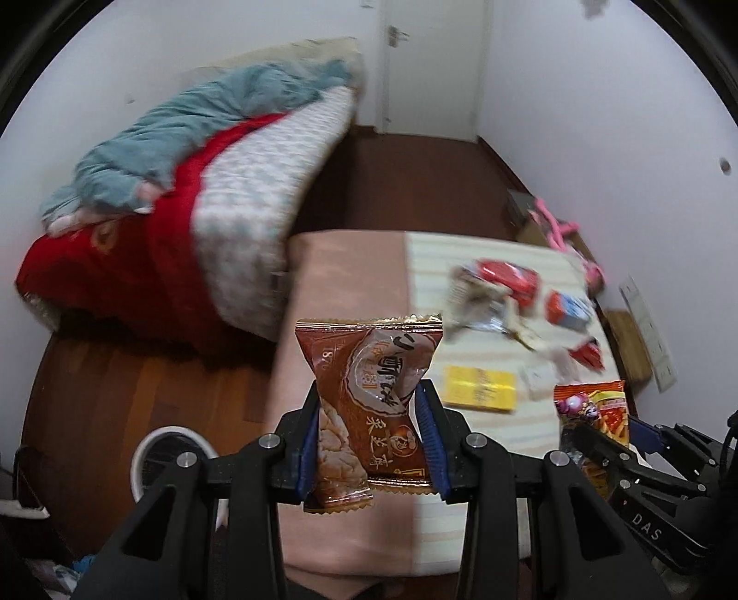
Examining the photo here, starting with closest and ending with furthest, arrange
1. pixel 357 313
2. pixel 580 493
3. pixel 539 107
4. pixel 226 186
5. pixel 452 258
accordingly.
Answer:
pixel 580 493 < pixel 357 313 < pixel 452 258 < pixel 226 186 < pixel 539 107

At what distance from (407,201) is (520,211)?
617 millimetres

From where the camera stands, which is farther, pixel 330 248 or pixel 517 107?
pixel 517 107

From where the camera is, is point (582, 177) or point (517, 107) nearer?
point (582, 177)

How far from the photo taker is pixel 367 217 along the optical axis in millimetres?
1359

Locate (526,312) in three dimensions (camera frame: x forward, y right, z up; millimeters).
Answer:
(454, 277, 0)

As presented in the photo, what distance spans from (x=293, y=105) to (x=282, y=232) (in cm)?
113.4

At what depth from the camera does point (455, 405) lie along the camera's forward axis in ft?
1.167

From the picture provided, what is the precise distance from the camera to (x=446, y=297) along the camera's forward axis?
47.2 centimetres

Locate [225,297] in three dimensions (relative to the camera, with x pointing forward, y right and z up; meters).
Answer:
(0.655, -0.373, 0.038)

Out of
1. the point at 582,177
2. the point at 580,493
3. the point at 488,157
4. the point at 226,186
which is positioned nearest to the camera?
the point at 580,493

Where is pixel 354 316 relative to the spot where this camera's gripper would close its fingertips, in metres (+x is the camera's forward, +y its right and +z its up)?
(0.317, -0.027, 0.029)

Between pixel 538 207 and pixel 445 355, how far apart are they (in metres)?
1.112

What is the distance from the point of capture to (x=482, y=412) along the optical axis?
1.157 ft

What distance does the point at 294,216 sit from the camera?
64.6 cm

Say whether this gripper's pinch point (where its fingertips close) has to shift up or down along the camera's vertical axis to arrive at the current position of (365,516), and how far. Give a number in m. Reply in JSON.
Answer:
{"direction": "down", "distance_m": 0.209}

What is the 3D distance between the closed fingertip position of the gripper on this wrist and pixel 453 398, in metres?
0.264

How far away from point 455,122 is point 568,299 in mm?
2402

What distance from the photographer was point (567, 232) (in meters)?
1.028

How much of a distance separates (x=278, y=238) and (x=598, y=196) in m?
1.284

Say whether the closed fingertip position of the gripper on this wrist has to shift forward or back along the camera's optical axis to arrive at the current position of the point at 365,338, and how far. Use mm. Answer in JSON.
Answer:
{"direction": "back", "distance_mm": 32}

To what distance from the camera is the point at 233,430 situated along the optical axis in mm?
738

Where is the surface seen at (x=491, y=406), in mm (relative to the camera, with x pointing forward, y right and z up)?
(348, 164, -128)

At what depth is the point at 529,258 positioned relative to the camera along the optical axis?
1.775 ft

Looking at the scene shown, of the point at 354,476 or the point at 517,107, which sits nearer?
the point at 354,476

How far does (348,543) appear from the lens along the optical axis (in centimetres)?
25.3

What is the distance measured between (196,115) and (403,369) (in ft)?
4.741
